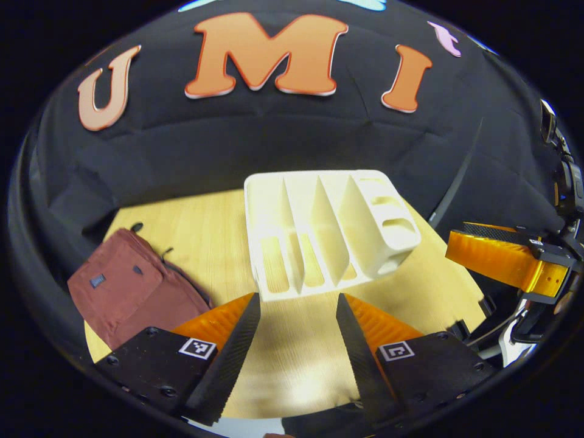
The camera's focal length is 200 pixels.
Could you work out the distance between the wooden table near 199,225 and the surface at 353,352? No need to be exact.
572 mm
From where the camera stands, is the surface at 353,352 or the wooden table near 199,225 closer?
the surface at 353,352
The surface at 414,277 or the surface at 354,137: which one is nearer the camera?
the surface at 414,277
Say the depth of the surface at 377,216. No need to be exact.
373 mm
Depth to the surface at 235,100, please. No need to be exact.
374 mm
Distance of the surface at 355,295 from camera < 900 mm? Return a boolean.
true
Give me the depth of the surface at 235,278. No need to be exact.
421 mm
